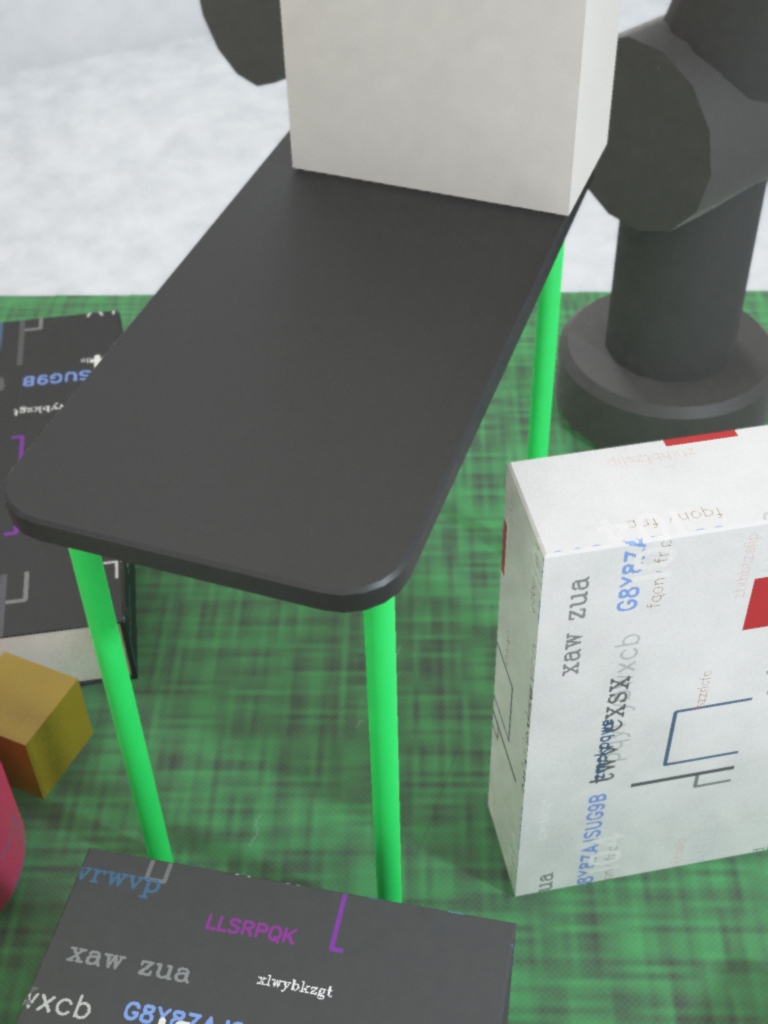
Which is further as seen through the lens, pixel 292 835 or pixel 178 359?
pixel 292 835

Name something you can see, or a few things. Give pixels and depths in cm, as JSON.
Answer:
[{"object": "box", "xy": [632, 660], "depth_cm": 38.8}]

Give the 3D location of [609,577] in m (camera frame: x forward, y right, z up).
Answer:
(0.361, 0.061, -0.018)

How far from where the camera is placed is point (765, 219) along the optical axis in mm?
2297

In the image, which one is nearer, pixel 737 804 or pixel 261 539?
pixel 261 539

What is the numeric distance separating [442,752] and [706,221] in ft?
0.808

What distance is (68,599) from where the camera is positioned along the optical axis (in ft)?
1.729

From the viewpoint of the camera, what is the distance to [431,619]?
0.562m

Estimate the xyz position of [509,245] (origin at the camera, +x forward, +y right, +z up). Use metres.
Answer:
(0.416, 0.039, 0.083)

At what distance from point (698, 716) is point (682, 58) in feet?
0.830

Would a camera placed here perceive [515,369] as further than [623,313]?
Yes

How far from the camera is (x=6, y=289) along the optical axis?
2191 mm

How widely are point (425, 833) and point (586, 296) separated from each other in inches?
13.87

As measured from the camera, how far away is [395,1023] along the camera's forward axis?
35.7 cm

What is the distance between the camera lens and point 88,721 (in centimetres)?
51.6

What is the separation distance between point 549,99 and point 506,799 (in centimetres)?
22.8

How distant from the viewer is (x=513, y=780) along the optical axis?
43.8 centimetres

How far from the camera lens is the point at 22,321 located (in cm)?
66.5
